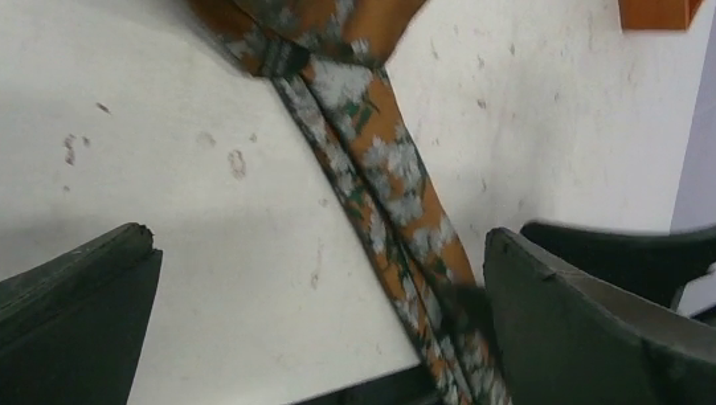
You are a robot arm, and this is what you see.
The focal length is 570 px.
Which is nearer to the camera, would you say: pixel (130, 172) or pixel (618, 361)?
=> pixel (618, 361)
Please identify which of pixel (261, 391) and pixel (140, 381) is nearest the camera.
=> pixel (140, 381)
Checking: how far is pixel (556, 77) from my camera right now? [cm] Round it. Digits only.
=> 41
In this picture, how far from the camera is pixel (240, 297)? [cm] Round it. Digits only.
=> 23
How far does pixel (174, 17) lie from the point of view of this shot? [cm] Round it. Digits only.
=> 18
Can you measure pixel (140, 381) to pixel (130, 172)? [cm] Round it. Digits only.
=> 8
